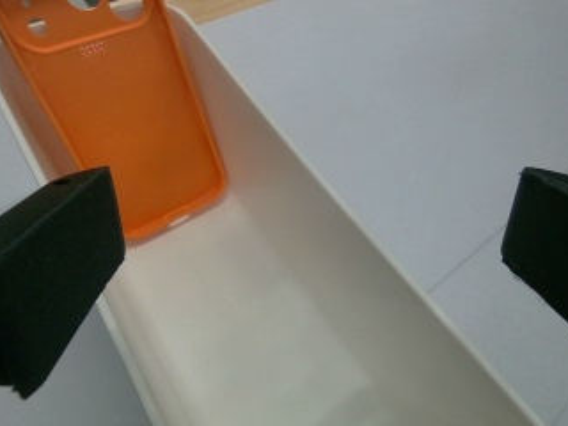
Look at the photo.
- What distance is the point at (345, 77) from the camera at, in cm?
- 33.2 centimetres
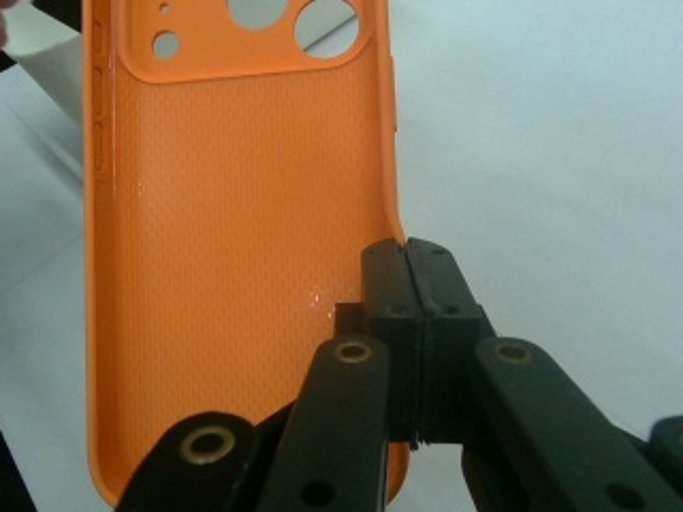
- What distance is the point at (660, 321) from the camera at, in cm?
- 20.5 centimetres
